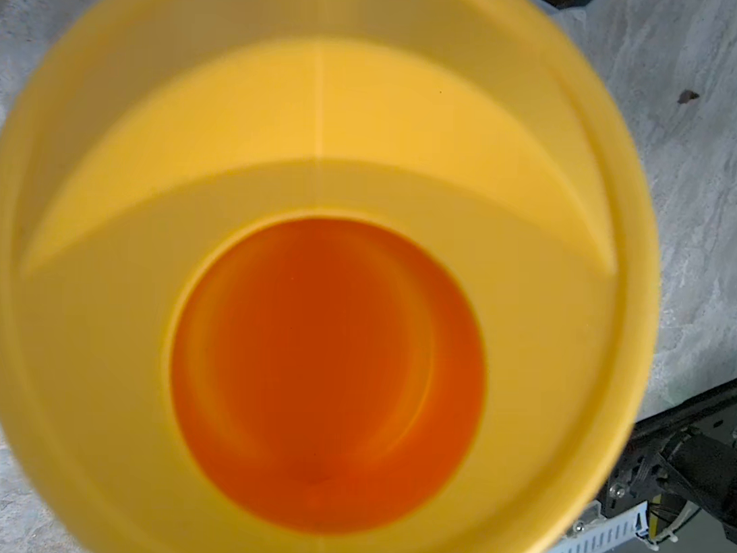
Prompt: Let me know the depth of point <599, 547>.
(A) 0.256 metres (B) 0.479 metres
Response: (B) 0.479 metres

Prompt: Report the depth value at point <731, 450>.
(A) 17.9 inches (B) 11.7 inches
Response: (A) 17.9 inches

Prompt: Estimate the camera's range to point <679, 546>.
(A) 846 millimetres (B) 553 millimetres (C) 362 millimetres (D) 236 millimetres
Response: (B) 553 millimetres

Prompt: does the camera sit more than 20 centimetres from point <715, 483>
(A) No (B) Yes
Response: (B) Yes

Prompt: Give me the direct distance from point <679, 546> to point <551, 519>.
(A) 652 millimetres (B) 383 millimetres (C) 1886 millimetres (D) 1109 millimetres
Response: (A) 652 millimetres

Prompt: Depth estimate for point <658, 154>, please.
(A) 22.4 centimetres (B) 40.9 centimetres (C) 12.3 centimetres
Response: (B) 40.9 centimetres

